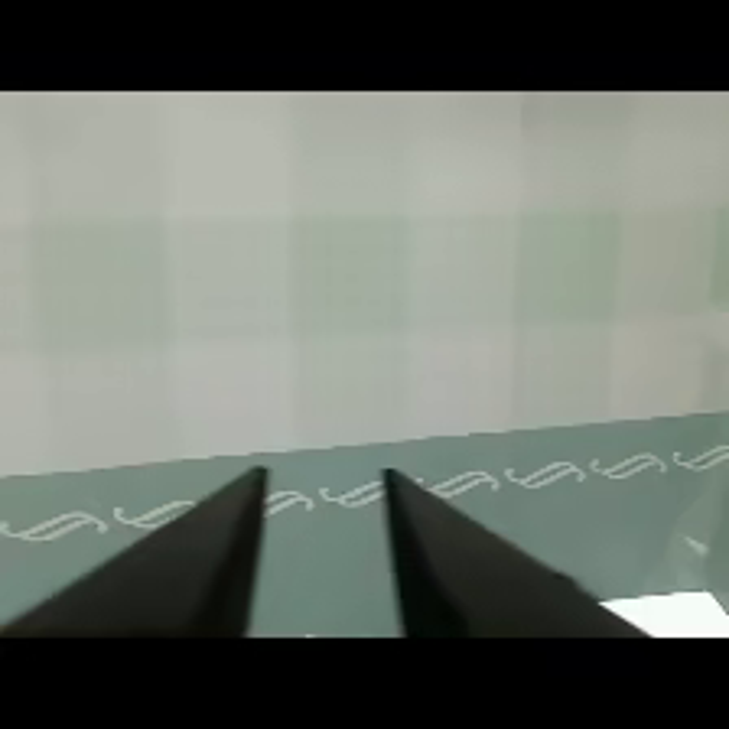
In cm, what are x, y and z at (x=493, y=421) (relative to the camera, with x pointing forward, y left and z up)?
(28.0, -5.5, -1.6)

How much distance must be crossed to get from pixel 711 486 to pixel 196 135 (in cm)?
23.4

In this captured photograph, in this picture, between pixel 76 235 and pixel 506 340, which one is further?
pixel 506 340

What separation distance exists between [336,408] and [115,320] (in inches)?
3.05

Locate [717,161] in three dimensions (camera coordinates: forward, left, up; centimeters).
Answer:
(28.0, -13.5, 7.8)

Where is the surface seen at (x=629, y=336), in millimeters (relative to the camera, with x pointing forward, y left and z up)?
(286, -106, 15)

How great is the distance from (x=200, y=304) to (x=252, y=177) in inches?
1.69

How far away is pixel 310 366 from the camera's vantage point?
26.0cm

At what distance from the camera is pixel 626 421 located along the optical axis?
29.3cm

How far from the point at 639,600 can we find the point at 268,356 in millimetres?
181

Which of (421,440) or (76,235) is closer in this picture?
(76,235)

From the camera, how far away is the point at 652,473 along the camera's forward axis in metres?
0.301

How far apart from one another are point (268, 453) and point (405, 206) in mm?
94

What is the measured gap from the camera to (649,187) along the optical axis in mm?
276

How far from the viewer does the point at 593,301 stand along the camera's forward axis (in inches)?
11.01

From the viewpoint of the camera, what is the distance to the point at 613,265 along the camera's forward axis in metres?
0.279

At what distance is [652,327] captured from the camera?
0.288m

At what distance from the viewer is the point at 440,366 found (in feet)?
0.889

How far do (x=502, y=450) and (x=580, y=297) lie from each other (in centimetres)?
6.1

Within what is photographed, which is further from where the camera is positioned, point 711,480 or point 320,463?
point 711,480

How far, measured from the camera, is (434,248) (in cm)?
26.2
